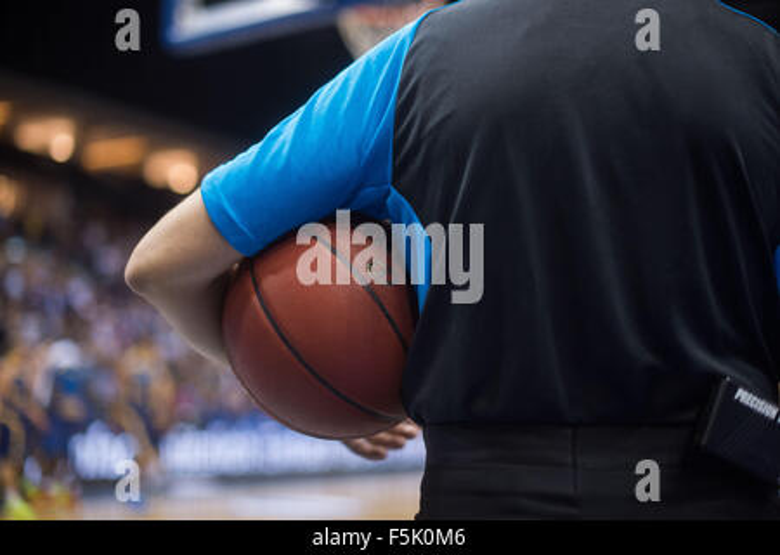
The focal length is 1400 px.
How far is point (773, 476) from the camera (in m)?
1.365
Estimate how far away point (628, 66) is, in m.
1.361
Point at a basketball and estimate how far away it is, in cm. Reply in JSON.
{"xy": [321, 335], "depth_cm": 153.6}
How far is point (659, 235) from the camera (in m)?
1.346
